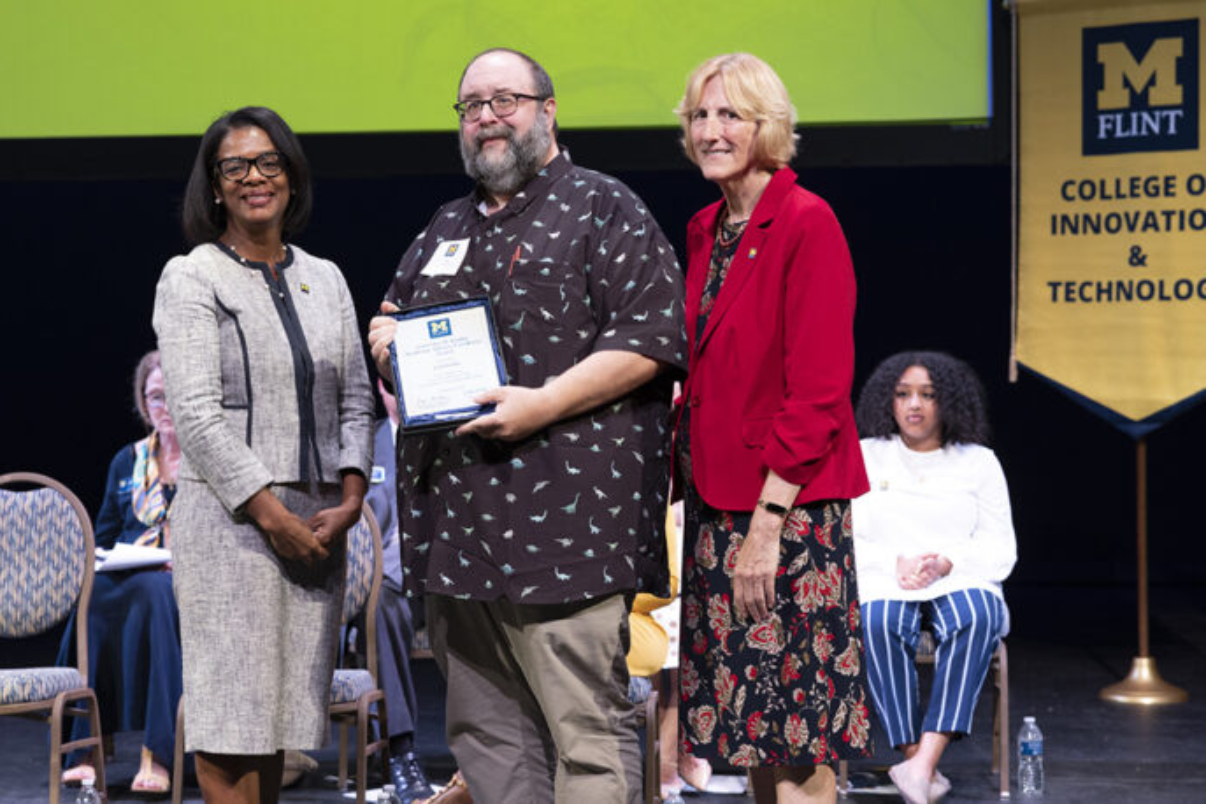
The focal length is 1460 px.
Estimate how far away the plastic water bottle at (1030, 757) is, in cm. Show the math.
Endpoints: (1030, 716), (1030, 798)
True span ≈ 24.3 cm
Span in pixels = 798 − 716 = 82 px
Depth = focal length × true span / span in pixels = 1460 × 24.3 / 82 = 432.7 cm
